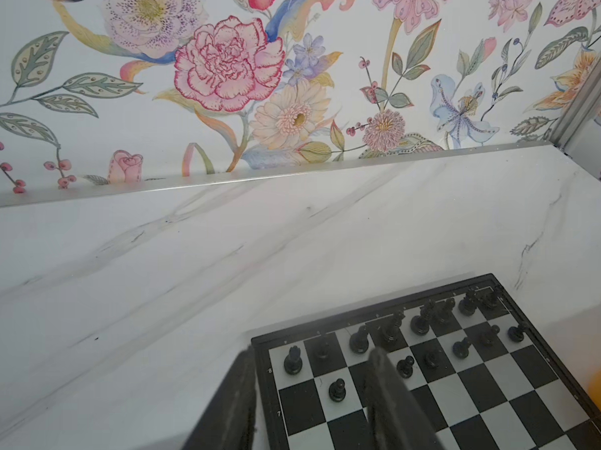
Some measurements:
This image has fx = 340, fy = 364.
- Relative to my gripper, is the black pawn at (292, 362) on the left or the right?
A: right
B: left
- B: left
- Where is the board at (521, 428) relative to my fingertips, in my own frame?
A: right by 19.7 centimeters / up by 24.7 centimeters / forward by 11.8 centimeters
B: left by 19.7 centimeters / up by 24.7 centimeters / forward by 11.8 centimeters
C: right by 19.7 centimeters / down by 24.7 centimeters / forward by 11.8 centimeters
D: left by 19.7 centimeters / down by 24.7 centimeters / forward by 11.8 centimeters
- C: right by 19.7 centimeters / down by 24.7 centimeters / forward by 11.8 centimeters
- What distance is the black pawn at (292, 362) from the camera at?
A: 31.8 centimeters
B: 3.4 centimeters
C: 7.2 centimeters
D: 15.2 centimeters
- A: 31.8 centimeters
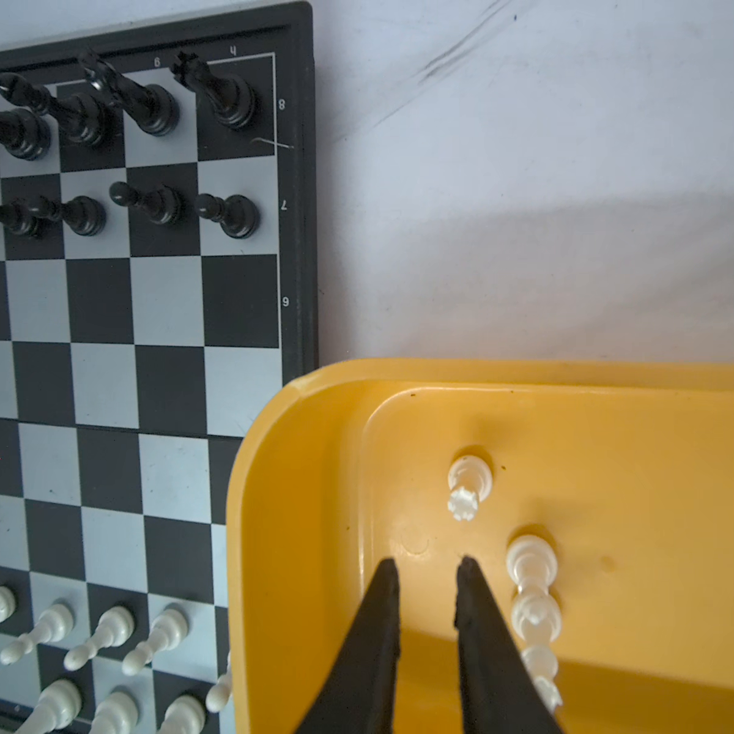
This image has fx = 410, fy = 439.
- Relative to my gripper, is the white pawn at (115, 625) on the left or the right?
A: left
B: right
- A: left
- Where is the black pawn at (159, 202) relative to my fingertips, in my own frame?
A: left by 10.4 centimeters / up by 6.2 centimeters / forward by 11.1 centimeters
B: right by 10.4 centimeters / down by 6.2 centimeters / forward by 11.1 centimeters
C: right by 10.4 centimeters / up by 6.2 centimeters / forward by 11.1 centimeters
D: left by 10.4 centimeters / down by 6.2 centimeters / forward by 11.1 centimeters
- A: left by 10.4 centimeters / up by 6.2 centimeters / forward by 11.1 centimeters
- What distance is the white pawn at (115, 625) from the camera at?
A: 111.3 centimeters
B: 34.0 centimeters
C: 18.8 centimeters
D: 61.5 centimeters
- C: 18.8 centimeters
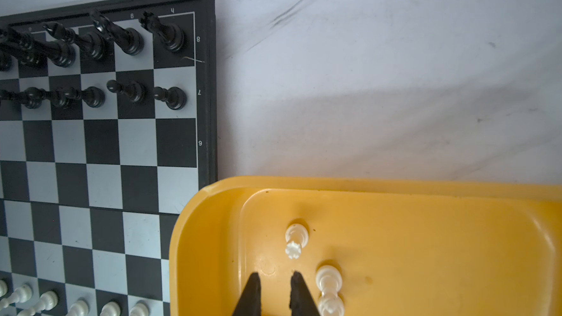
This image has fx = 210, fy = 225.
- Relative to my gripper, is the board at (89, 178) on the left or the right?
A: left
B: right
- A: left
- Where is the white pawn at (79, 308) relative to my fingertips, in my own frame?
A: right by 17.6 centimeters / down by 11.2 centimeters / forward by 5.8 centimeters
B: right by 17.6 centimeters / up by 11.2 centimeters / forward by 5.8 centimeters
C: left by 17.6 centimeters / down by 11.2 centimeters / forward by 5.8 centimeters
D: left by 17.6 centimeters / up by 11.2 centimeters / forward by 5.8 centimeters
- C: left by 17.6 centimeters / down by 11.2 centimeters / forward by 5.8 centimeters
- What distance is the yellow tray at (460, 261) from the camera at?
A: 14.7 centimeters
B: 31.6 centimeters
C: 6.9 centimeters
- A: 14.7 centimeters
